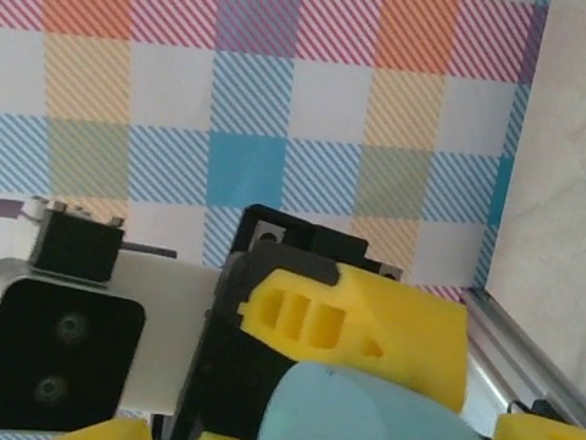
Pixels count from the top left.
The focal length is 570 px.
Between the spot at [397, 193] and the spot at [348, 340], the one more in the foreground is the spot at [348, 340].
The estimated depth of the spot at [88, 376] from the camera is 6.2 inches.
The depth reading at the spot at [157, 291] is 7.1 inches.
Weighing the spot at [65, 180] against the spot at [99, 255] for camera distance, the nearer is the spot at [99, 255].
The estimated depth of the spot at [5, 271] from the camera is 5.9 inches.
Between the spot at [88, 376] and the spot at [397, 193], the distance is 22.0 inches.
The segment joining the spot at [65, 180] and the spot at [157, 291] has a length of 20.1 inches.
